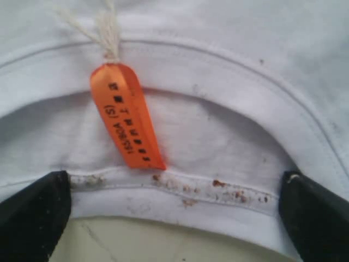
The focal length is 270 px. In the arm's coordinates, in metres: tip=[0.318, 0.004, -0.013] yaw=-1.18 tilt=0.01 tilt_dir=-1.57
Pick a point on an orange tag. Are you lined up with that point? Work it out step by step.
Orange tag: at (128, 116)
Going straight down, the gripper lands at: (177, 188)
Error right in the image ≈ -0.018 m
Error up in the image ≈ 0.039 m
Image right, in the arm's axes = (cos(yaw), sin(yaw)) = (cos(-1.18), sin(-1.18)) = (0.381, -0.925)
Image up, in the arm's axes = (-sin(yaw), cos(yaw)) = (0.925, 0.381)
Move = error right × image right + error up × image up = -0.018 × (0.381, -0.925) + 0.039 × (0.925, 0.381) = (0.029, 0.032) m
New position = tip + move = (0.318, 0.004) + (0.029, 0.032) = (0.347, 0.036) m
Length of the move = √(0.029² + 0.032²) = 0.043 m
Lined up (within 0.02 m)? 0.043 ≥ 0.02, so no
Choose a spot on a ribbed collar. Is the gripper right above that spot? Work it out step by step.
Ribbed collar: at (229, 73)
Going straight down, the gripper lands at: (177, 188)
Error right in the image ≈ 0.020 m
Error up in the image ≈ 0.051 m
Image right, in the arm's axes = (cos(yaw), sin(yaw)) = (cos(-1.18), sin(-1.18)) = (0.381, -0.925)
Image up, in the arm's axes = (-sin(yaw), cos(yaw)) = (0.925, 0.381)
Move = error right × image right + error up × image up = 0.020 × (0.381, -0.925) + 0.051 × (0.925, 0.381) = (0.055, 0.001) m
New position = tip + move = (0.318, 0.004) + (0.055, 0.001) = (0.373, 0.005) m
Length of the move = √(0.055² + 0.001²) = 0.055 m
Lined up (within 0.02 m)? 0.055 ≥ 0.02, so no
